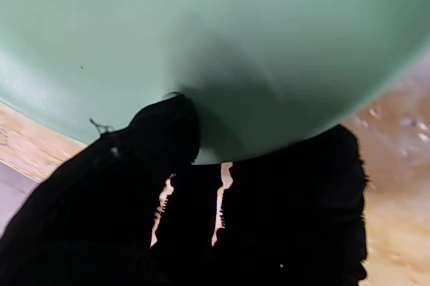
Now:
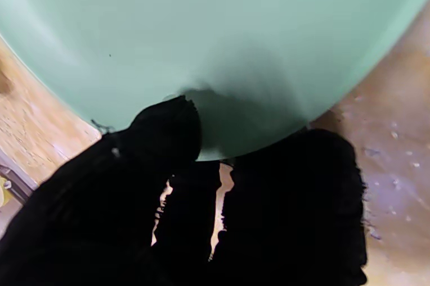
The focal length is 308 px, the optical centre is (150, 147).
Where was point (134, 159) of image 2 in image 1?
on the gripper
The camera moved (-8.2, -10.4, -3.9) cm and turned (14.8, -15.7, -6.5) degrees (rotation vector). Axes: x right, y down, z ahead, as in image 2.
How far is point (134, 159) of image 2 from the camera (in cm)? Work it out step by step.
Same point in image 1: it moves with the camera, so can't triangulate
Estimated depth ≈ 8.0 cm
